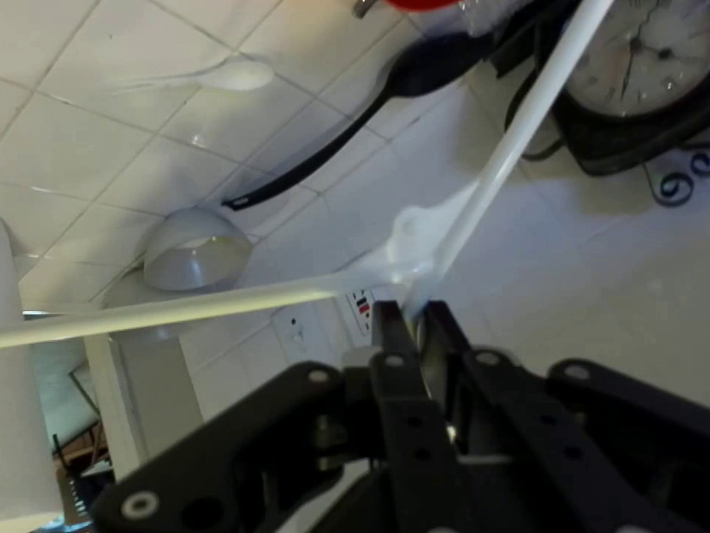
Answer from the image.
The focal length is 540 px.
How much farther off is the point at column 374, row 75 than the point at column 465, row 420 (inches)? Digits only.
16.2
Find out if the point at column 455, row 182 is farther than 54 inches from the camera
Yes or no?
No.
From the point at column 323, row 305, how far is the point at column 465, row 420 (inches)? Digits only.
21.5
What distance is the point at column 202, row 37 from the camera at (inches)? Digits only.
16.5
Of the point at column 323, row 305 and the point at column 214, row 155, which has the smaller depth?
point at column 214, row 155
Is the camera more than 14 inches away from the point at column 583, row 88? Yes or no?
Yes.
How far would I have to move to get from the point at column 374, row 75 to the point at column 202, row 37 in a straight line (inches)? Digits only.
7.3
